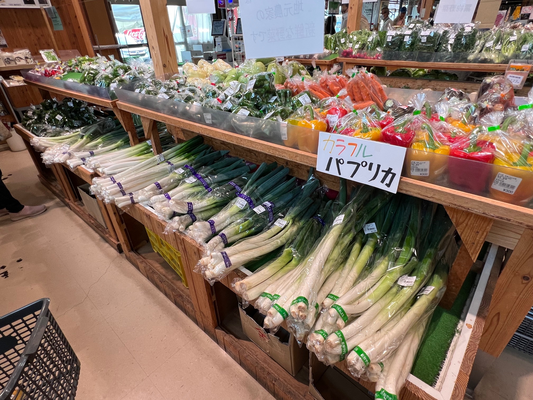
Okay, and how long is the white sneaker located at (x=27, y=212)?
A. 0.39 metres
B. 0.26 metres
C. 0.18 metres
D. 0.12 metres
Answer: B. 0.26 metres
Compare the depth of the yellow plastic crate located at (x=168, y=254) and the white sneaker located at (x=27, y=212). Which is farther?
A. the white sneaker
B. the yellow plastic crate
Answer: A. the white sneaker
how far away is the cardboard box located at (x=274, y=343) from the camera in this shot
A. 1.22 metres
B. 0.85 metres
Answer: A. 1.22 metres
